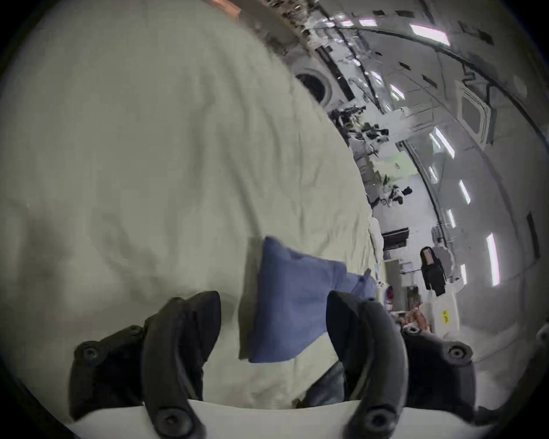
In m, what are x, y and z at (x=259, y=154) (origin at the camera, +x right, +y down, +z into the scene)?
(-0.019, -0.079, 0.195)

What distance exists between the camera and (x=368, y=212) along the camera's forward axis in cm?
93.4

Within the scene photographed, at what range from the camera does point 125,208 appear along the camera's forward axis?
0.244 feet

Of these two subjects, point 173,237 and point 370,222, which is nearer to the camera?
point 173,237

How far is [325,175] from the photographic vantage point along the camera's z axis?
0.390 meters

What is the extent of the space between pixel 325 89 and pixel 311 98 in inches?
31.58

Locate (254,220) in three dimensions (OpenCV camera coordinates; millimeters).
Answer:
(-20, 1, 163)

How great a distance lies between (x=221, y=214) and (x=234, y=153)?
0.225 feet

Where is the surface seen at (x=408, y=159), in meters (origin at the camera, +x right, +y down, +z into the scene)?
(4.327, -1.902, 4.078)

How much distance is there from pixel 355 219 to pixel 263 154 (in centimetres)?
47.5

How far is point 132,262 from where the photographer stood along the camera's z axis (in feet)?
0.240

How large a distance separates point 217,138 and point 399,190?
466.6cm

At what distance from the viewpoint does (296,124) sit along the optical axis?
334mm

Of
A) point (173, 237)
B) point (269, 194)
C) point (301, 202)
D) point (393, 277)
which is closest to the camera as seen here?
point (173, 237)

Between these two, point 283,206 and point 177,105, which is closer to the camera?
point 177,105

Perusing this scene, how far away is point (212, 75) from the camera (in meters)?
0.155

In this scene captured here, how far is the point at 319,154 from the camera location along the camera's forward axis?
40.0 centimetres

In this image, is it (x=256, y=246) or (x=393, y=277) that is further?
(x=393, y=277)

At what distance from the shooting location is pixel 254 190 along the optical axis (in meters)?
0.173

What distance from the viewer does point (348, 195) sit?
547 mm

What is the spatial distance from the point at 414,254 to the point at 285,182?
7.594 meters

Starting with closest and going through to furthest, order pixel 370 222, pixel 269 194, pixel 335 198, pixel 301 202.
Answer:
pixel 269 194
pixel 301 202
pixel 335 198
pixel 370 222

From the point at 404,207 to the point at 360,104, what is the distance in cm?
469.1
